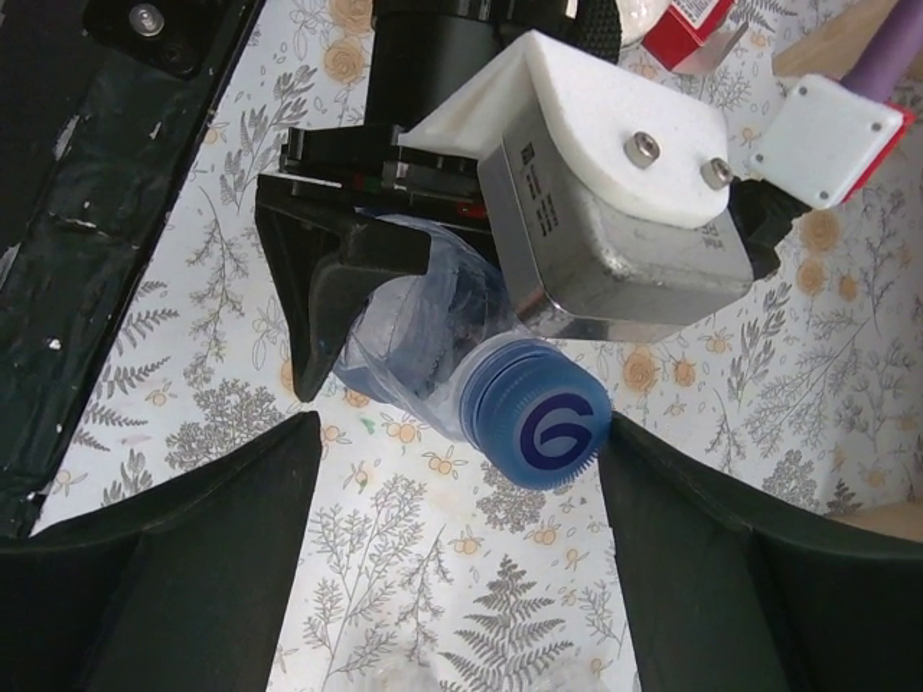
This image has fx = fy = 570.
left or right the blue cap near <537, 414>: Right.
the red box near <687, 25> distance from lens: 0.399 meters.
the bottle near <440, 349> distance from fingertips: 0.021 meters.
required lateral move for the red box near <687, 25>: Right.
